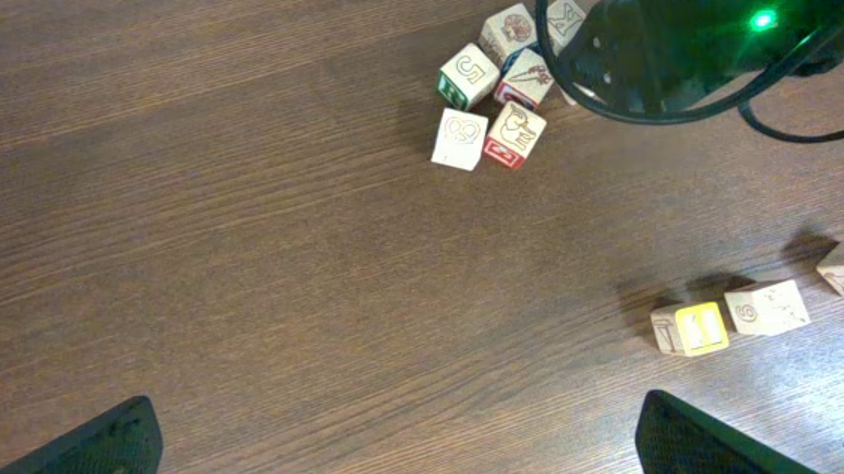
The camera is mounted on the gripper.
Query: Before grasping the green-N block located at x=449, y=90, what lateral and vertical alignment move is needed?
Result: Jog 0.033 m right and 0.021 m up.
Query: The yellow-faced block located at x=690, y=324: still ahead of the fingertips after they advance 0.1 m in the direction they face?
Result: yes
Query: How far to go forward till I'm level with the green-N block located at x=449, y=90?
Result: Estimated 0.285 m.
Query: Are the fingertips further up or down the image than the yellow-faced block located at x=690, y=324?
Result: The fingertips are further down in the image.
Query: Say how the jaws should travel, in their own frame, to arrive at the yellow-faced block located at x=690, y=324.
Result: The gripper should go 0.184 m right, 0.108 m down and 0.186 m forward.
